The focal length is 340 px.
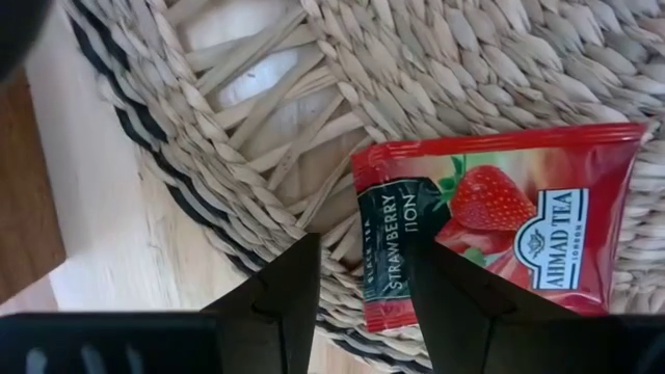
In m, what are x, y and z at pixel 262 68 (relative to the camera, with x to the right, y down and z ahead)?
(-0.020, -0.034, 0.094)

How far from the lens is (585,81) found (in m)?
0.089

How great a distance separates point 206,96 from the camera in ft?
0.317

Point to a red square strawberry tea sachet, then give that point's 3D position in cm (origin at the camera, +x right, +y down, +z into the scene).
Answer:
[497,229], at (4.7, 1.1, 9.7)

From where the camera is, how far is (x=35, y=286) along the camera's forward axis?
0.439ft

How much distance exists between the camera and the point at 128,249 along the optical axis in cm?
12.5

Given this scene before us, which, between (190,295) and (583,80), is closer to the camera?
(583,80)

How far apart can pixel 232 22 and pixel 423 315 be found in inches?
3.71

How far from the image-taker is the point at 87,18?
92mm

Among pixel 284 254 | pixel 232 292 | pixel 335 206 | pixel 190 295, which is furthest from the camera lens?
pixel 190 295

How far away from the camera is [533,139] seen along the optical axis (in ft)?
0.297

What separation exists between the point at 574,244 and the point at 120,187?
14.6cm

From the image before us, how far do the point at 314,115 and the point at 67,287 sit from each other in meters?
0.123

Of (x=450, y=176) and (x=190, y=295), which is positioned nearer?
(x=450, y=176)

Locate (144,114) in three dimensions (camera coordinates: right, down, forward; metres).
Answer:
(-0.057, -0.023, 0.101)

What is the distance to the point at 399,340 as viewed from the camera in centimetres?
12.6

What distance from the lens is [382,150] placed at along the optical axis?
0.309 ft

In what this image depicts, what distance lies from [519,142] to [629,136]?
2.8cm
